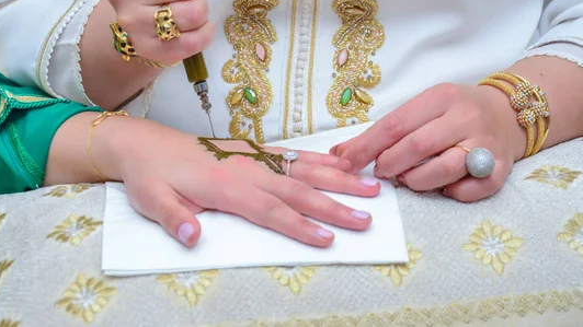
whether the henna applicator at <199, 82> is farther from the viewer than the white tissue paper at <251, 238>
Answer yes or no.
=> yes
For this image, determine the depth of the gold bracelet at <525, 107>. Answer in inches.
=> 25.7 in
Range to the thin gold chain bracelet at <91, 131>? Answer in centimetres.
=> 66.9 cm
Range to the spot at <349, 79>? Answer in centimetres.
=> 74.5 cm
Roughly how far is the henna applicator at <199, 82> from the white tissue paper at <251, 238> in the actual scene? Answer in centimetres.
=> 13.5 cm
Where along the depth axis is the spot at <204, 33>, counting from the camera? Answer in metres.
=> 0.629 m
